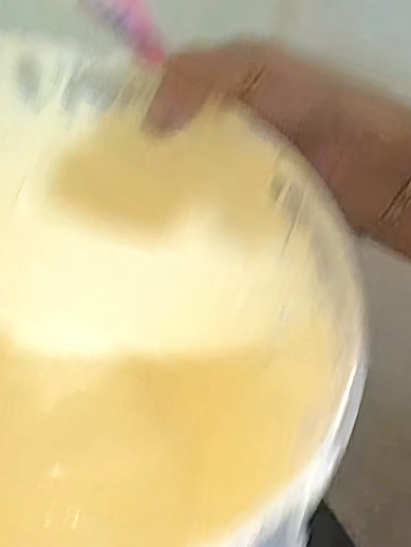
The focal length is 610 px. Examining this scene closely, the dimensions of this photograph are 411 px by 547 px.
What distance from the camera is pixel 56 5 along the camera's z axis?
0.802ft

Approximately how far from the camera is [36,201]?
0.302 metres

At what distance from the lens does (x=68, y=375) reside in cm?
35.4

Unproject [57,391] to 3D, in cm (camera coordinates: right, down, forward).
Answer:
(-8.5, 6.7, 35.4)

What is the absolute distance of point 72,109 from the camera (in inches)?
10.24

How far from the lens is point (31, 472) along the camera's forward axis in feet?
1.137

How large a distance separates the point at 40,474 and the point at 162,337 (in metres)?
0.101

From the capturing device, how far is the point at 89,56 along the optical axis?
0.250 meters

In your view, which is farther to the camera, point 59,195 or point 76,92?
point 59,195

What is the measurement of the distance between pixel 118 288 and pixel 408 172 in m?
0.181

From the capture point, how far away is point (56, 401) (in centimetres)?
35.3

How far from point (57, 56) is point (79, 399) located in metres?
0.193

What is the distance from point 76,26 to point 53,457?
23.2cm

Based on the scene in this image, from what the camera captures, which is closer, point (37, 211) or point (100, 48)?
point (100, 48)

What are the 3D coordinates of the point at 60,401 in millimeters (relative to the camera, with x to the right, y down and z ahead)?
(-83, 73, 353)

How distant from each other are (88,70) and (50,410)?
0.196m

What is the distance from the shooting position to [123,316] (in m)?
0.345

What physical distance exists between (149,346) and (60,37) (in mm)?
178

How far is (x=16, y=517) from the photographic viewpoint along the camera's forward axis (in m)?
0.339

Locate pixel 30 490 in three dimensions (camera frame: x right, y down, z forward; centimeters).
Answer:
(-9.6, 11.9, 34.4)
